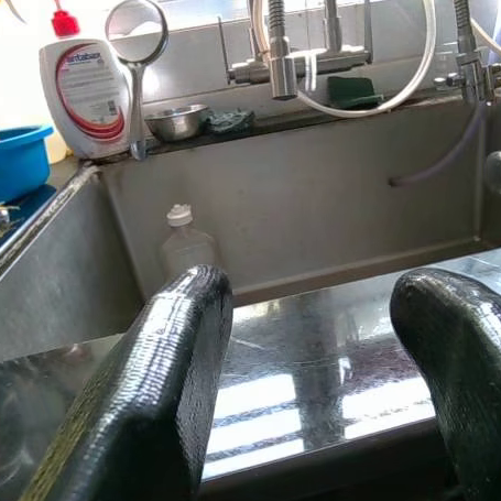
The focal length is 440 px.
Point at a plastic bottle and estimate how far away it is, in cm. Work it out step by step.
Location: (85, 87)
Endpoints: (43, 83), (118, 64)
Apparent size = √((118 - 43)² + (83 - 64)²) = 77 px
Real size ≈ 8.6 cm
Distance = focal length · real size / apparent size = 440 · 8.6 / 77 = 49.1 cm
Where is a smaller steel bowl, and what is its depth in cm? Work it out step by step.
Location: (173, 123)
Endpoints: (151, 129), (206, 118)
Apparent size = √((206 - 151)² + (129 - 118)²) = 56 px
Real size ≈ 7.0 cm
Distance = focal length · real size / apparent size = 440 · 7.0 / 56 = 55.0 cm
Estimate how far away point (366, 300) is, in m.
0.176
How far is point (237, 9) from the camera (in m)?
0.579
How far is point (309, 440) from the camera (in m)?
0.119
